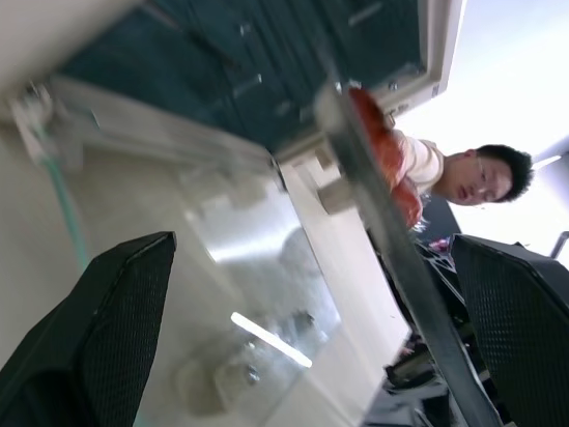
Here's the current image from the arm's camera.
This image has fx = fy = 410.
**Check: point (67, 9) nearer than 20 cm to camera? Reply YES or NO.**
YES

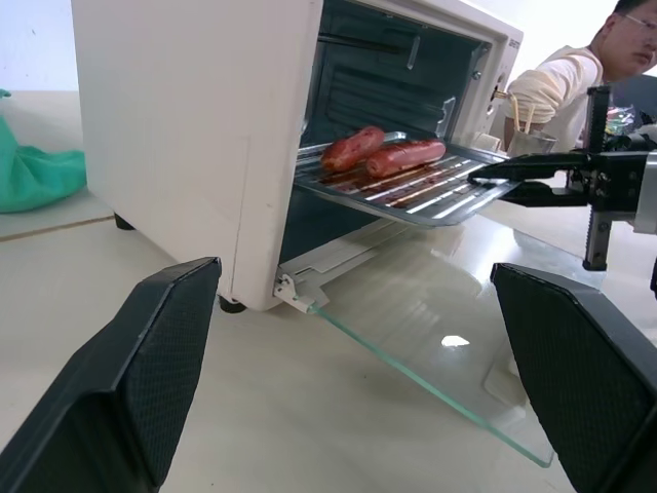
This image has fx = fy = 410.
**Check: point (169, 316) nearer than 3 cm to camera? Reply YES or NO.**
NO

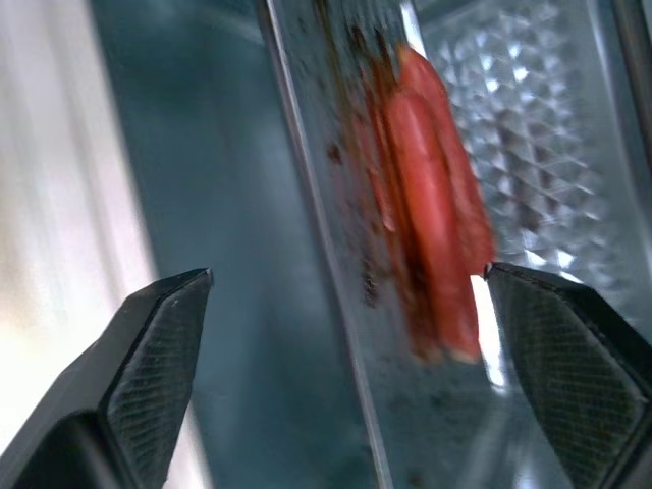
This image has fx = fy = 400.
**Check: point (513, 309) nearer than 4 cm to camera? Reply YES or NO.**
NO

